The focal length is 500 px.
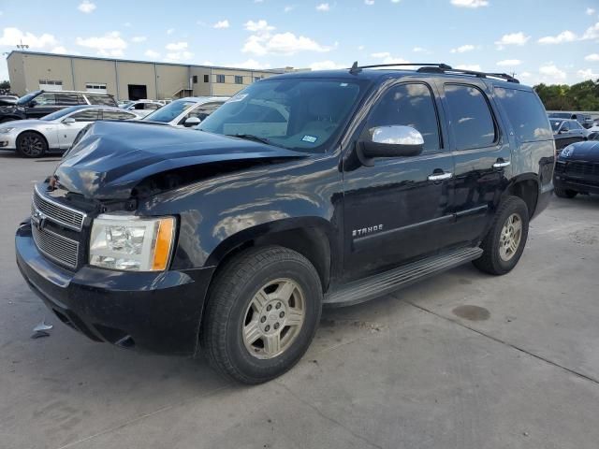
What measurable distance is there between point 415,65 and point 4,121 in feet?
59.4

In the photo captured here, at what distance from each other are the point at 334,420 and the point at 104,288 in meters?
1.41

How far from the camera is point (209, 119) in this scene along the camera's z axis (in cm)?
420

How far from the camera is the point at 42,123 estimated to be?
13336 millimetres

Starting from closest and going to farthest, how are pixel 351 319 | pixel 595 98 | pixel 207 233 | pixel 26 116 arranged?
pixel 207 233 → pixel 351 319 → pixel 26 116 → pixel 595 98

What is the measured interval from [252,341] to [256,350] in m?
0.11

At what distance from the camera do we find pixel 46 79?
6456 cm

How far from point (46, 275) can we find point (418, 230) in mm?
2563

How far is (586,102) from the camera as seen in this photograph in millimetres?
55531

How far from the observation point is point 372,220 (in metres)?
3.40

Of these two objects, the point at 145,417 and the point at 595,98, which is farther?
the point at 595,98

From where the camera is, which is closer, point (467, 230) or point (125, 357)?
point (125, 357)

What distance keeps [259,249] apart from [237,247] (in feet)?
0.50

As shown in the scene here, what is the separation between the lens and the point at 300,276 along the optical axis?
3002mm

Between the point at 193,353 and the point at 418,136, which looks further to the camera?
the point at 418,136

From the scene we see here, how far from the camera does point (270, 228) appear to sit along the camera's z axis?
9.23ft

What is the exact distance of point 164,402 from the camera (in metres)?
2.86

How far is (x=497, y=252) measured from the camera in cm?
498

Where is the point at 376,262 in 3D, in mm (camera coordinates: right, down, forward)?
(561, 276, 3604)

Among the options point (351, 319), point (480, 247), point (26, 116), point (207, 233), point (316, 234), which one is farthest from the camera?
point (26, 116)

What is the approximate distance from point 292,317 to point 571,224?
20.7ft

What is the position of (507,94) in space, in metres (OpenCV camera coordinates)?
(2.08, -1.30, 4.95)

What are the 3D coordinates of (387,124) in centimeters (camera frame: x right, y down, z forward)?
(64, -72, 358)
